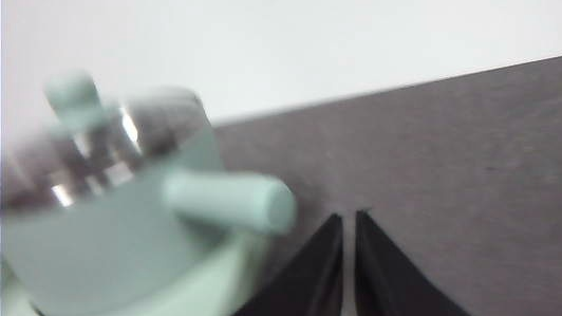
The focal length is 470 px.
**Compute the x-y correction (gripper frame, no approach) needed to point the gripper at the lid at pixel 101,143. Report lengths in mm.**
It's 176 millimeters left and 71 millimeters down in the gripper's frame.

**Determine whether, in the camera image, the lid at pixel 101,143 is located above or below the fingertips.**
In the camera image, the lid at pixel 101,143 is above the fingertips.

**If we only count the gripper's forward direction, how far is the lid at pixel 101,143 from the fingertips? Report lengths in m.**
0.209 meters.

